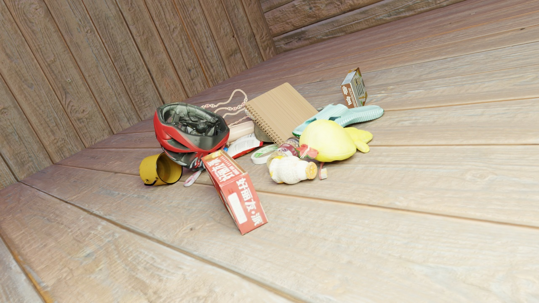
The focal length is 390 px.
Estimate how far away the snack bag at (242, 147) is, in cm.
120.5
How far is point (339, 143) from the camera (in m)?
0.835
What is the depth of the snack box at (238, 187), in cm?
82.2
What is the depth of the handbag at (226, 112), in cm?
130.6
